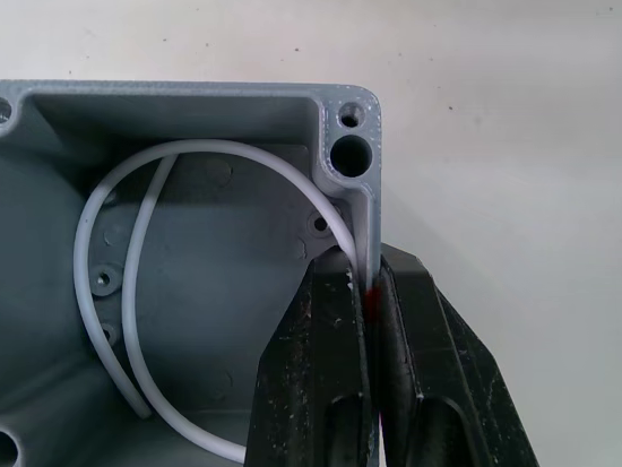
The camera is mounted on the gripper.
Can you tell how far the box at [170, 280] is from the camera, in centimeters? 11.0
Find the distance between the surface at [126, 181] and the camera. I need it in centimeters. 10.8
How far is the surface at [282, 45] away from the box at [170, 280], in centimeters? 7.1
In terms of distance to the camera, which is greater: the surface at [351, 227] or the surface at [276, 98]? surface at [351, 227]
